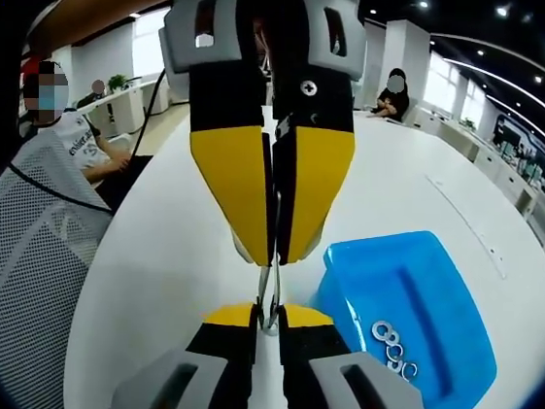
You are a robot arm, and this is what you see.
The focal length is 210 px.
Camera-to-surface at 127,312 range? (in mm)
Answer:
127
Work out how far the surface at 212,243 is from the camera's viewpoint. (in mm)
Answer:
200
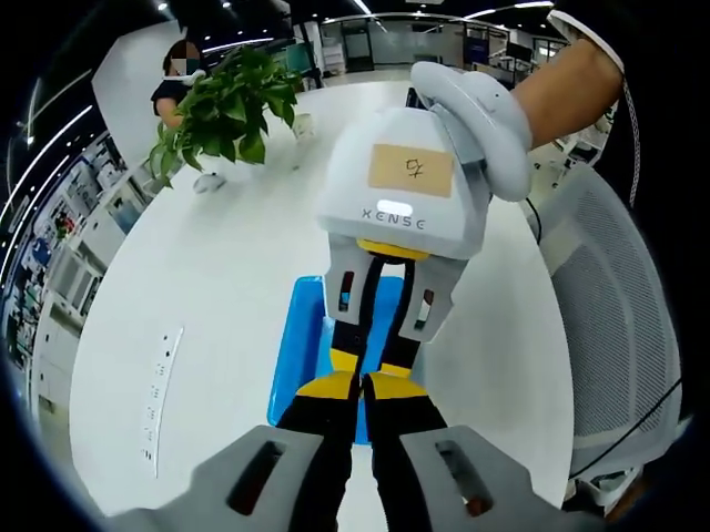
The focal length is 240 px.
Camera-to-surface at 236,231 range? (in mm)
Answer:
414
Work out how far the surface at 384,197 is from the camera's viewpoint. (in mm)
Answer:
67
